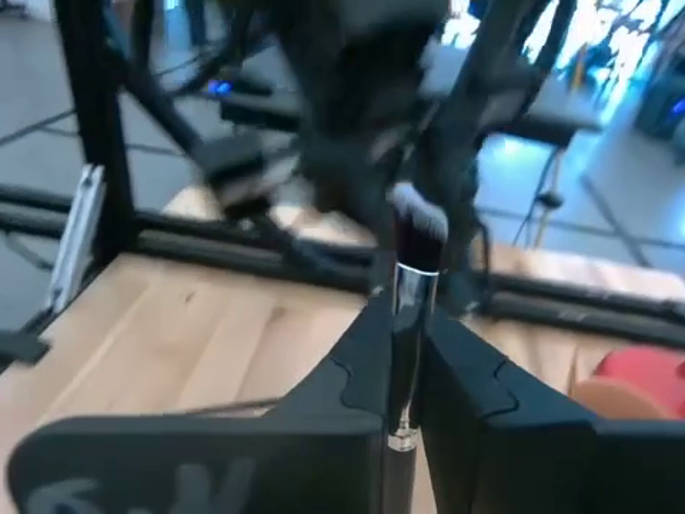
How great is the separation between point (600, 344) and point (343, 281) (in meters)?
0.305

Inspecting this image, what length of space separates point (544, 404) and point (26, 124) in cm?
338.7

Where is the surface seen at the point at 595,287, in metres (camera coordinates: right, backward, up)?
(0.328, -0.579, -0.040)

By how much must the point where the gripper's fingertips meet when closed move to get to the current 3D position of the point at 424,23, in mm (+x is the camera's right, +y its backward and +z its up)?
(19, -84, 117)

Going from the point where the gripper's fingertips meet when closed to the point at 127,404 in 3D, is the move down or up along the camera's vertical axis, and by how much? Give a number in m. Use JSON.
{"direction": "down", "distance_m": 0.104}

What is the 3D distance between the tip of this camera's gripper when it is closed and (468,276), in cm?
46.1

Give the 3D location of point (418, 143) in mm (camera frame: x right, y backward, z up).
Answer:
(40, -237, 59)

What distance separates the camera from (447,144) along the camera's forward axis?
22.5cm

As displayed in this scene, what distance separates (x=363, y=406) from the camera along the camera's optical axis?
0.199 feet

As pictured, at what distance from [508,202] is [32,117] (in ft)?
9.591

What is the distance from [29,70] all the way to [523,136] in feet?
13.286

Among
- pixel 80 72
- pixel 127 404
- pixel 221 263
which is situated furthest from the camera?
pixel 221 263

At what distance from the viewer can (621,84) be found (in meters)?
4.399

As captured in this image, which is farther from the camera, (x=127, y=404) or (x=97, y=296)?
(x=97, y=296)

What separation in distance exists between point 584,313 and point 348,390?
560 millimetres

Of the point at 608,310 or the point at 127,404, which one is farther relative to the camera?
the point at 608,310

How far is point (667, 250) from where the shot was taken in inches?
100.63

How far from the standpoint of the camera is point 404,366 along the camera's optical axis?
0.296 ft

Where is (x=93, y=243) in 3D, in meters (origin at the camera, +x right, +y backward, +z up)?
(-0.282, -0.536, 0.015)

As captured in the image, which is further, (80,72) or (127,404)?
(80,72)

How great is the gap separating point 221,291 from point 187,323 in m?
0.058

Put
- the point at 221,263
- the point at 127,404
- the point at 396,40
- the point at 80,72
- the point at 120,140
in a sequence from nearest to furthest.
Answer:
the point at 396,40 < the point at 127,404 < the point at 80,72 < the point at 120,140 < the point at 221,263

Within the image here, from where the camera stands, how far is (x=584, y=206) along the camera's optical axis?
2.935m

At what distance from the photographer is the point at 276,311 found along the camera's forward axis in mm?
503

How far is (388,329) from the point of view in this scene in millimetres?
88

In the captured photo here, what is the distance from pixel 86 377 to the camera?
406 millimetres

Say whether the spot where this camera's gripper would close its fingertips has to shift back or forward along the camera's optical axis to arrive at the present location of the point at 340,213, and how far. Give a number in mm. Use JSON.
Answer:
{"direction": "forward", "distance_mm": 124}
